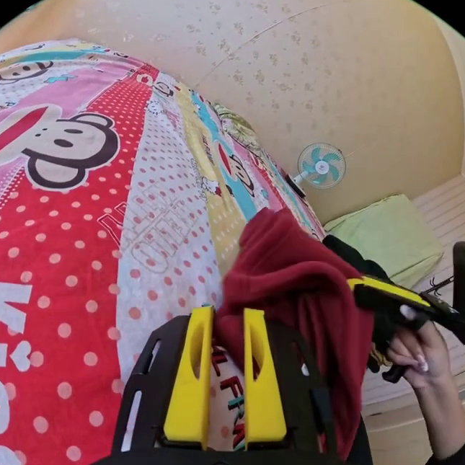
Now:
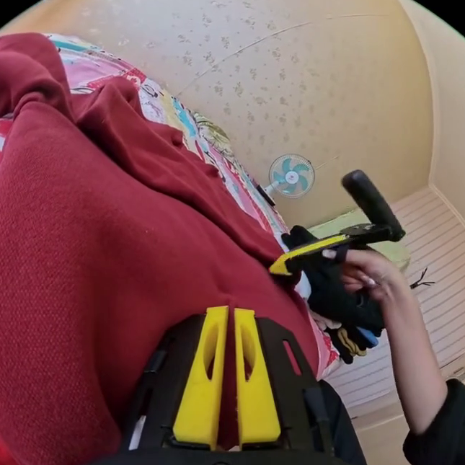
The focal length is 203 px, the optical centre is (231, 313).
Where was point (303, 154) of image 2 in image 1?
[333, 142]
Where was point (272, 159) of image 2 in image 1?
[300, 148]
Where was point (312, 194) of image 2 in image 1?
[343, 184]
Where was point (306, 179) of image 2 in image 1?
[337, 169]
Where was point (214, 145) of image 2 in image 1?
[239, 140]
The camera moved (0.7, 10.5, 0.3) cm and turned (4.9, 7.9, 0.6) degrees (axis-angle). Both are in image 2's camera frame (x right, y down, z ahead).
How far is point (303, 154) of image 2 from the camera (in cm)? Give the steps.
Same point in image 1: (333, 142)
Lens distortion: too large to triangulate
Estimated depth: about 151.1 cm
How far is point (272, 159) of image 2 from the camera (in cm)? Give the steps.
Same point in image 1: (300, 148)
Lens distortion: too large to triangulate
Estimated depth: about 153.6 cm
